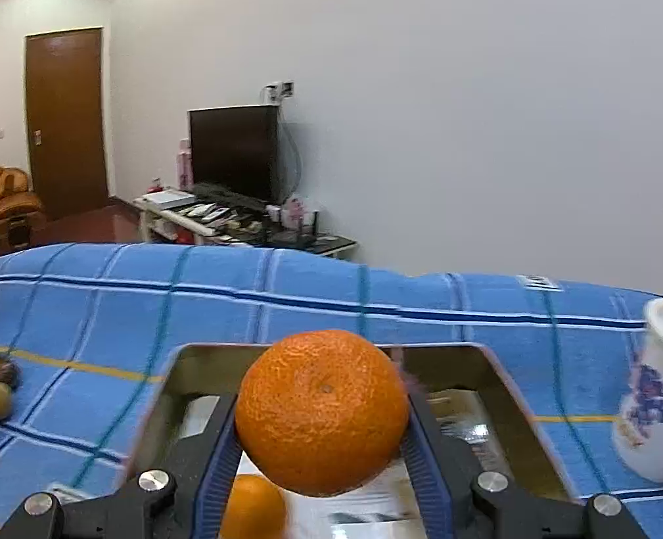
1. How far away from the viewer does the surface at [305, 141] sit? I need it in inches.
Approximately 68.1 inches
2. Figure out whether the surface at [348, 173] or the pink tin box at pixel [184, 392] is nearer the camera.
The pink tin box at pixel [184, 392]
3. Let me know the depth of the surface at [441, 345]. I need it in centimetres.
Approximately 25.1 centimetres
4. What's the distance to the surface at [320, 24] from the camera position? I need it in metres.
Approximately 1.500 metres
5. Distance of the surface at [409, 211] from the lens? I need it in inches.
Approximately 56.8 inches
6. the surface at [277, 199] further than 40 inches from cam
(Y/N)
Y
